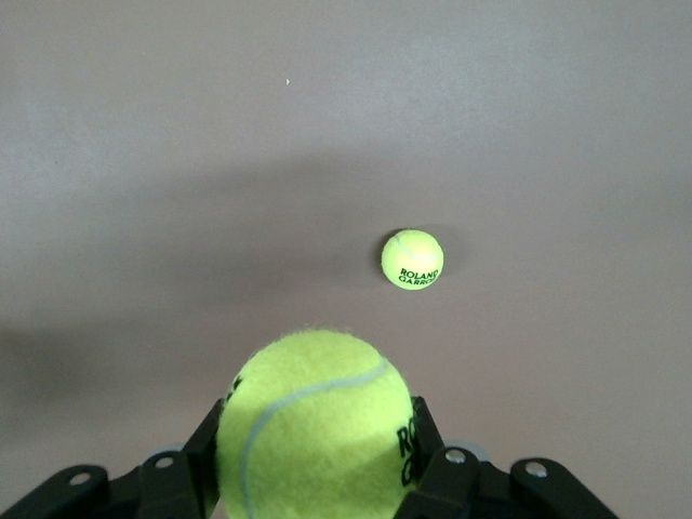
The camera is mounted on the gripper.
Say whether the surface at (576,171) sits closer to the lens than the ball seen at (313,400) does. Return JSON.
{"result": false}
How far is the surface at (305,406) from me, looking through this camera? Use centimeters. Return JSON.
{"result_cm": 12.1}
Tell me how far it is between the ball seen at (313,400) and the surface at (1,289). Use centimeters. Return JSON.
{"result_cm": 58.3}
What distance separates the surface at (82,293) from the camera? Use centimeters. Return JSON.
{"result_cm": 52.1}
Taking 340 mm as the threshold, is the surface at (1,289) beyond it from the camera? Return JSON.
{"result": true}
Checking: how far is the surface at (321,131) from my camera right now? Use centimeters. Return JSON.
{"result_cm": 45.9}
